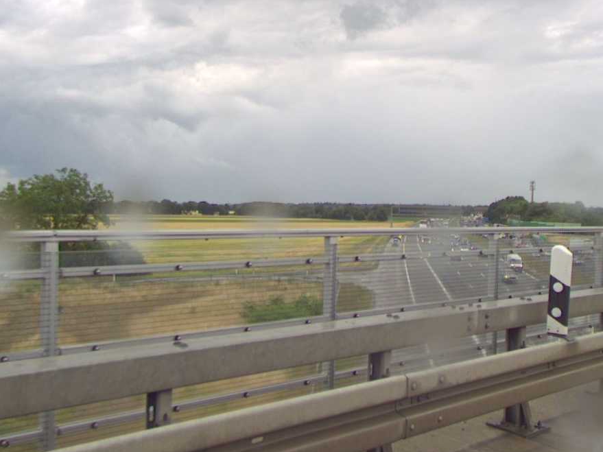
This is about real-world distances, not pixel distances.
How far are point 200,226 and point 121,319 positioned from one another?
56.3m

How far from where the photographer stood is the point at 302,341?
1808 inches

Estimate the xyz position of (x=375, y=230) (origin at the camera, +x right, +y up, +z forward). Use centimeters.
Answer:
(55, -3, 506)

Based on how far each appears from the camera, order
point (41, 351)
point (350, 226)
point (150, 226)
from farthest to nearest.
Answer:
point (41, 351), point (350, 226), point (150, 226)

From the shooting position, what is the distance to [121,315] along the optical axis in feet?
198

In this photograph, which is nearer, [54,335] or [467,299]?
[467,299]

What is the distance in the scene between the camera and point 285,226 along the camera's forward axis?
448 cm

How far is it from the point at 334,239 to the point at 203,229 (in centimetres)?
105

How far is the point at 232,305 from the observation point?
65984mm

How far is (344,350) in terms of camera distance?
43.6 m

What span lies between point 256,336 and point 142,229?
1635 inches

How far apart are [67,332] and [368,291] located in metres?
33.1

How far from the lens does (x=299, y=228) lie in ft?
14.8

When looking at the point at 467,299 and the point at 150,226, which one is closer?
the point at 150,226

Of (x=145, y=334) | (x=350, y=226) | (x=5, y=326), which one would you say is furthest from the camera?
(x=5, y=326)

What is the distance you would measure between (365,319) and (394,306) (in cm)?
5083

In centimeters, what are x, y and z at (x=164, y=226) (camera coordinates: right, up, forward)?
(-79, 0, 390)

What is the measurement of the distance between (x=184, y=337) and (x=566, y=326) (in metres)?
39.6

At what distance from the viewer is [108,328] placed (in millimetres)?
53251

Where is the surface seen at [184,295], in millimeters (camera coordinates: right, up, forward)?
(-12746, -7308, 74184)

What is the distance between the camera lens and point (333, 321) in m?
55.2

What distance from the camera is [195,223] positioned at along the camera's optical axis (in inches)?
156

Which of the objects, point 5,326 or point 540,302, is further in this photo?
point 5,326
